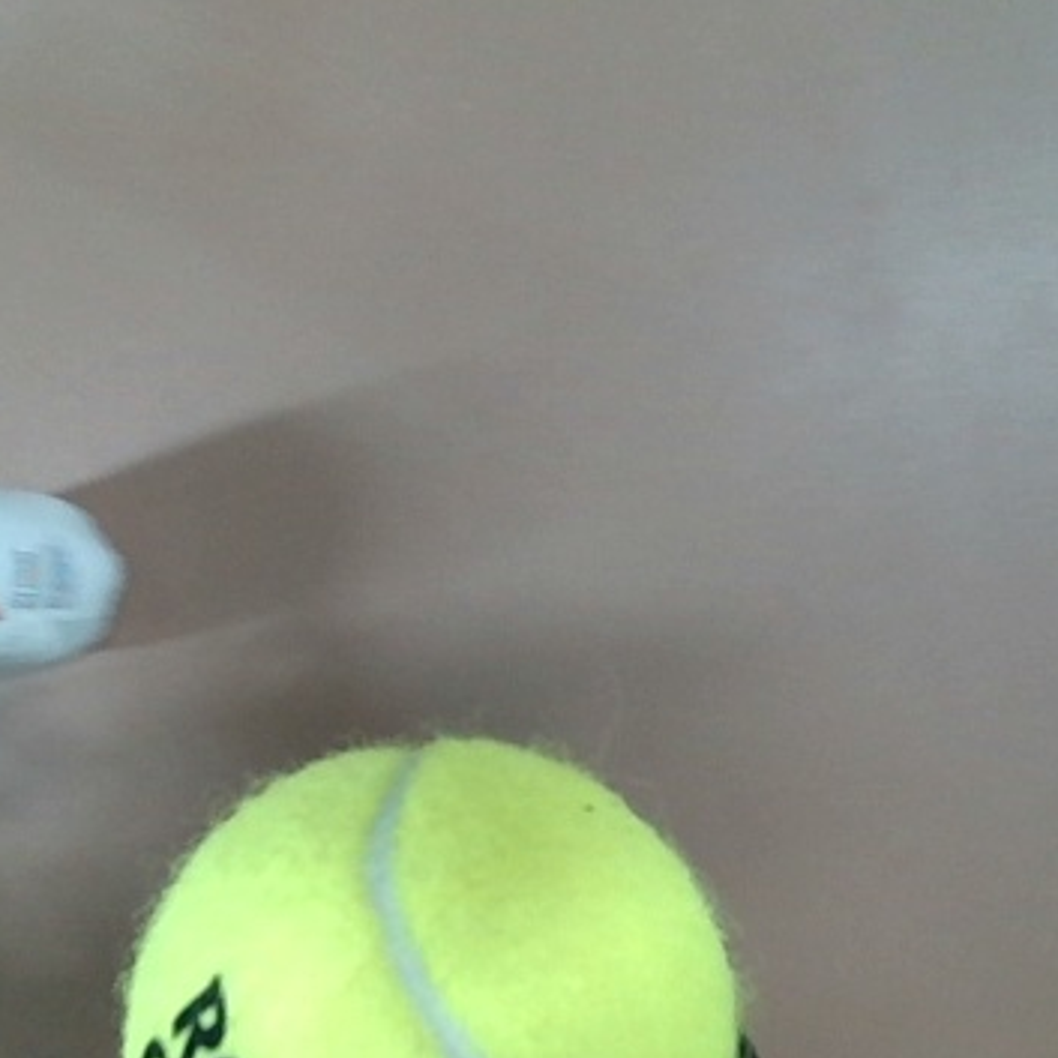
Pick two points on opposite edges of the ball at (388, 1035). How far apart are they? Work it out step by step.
Real size ≈ 6.3 cm
Opposite edges: (124, 1035), (738, 1035)
Apparent size = 738 − 124 = 614 px
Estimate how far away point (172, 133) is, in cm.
47.9
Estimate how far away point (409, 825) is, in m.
0.11
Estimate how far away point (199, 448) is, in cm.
49.4
